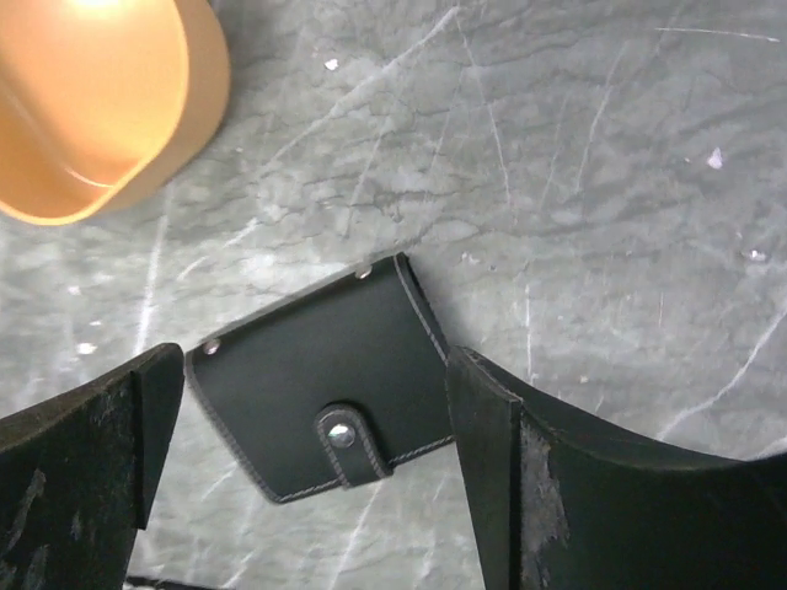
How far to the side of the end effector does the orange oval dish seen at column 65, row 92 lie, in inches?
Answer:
left 4.1 in
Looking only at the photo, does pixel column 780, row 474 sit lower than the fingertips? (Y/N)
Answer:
Y
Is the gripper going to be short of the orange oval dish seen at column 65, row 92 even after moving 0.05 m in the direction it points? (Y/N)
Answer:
Y
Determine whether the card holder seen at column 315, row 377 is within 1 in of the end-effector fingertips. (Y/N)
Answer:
N
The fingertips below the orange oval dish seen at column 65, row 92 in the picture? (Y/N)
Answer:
Y
